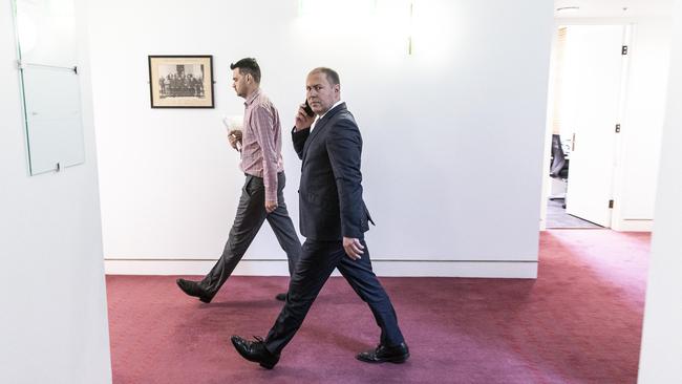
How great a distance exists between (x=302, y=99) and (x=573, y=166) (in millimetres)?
4570

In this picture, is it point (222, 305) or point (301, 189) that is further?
point (222, 305)

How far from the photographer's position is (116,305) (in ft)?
12.4

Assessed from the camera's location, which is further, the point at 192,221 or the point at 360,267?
the point at 192,221

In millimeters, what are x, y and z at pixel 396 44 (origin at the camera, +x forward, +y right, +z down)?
(4180, 447, -1195)

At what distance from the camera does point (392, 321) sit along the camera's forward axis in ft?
9.61

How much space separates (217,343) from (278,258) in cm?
134

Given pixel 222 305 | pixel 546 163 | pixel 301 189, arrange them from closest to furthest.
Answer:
pixel 301 189, pixel 222 305, pixel 546 163

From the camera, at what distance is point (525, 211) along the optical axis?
439 centimetres

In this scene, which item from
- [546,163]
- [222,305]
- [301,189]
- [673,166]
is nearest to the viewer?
[673,166]

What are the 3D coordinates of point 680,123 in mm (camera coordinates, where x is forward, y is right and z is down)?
(1559, 1026, -208)

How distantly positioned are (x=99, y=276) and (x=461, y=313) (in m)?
2.43

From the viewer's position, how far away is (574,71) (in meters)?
7.27

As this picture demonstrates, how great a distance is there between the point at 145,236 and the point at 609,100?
5532 mm

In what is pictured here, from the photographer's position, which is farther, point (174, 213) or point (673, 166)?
point (174, 213)

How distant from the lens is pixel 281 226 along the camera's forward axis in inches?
146

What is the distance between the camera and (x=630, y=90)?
605 centimetres

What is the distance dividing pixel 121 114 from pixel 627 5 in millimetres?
5122

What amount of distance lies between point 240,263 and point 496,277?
7.28 feet

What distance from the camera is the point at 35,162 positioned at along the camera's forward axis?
179 cm

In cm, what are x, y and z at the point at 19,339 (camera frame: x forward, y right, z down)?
(171, -107, 49)

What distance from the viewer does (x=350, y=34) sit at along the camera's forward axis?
4.16m

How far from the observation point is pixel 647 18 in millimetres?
5965
